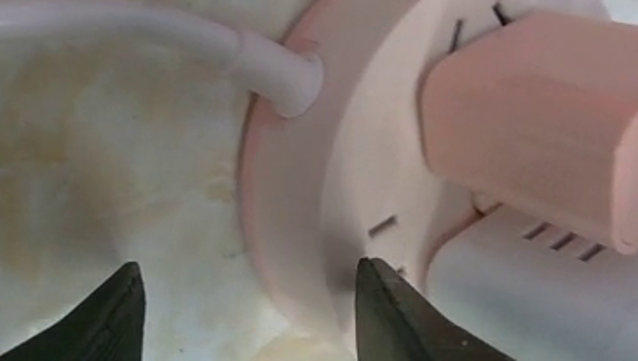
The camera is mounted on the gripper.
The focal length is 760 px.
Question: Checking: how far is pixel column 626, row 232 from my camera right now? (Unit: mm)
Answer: Its depth is about 127 mm.

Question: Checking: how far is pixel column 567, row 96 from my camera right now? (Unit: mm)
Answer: Its depth is about 127 mm.

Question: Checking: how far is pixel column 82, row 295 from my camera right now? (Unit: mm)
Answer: Its depth is about 149 mm.

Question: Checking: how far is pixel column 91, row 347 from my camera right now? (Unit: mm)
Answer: Its depth is about 95 mm.

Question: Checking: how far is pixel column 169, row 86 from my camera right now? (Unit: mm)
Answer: Its depth is about 149 mm.

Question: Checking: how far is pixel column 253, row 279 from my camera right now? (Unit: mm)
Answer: Its depth is about 175 mm.

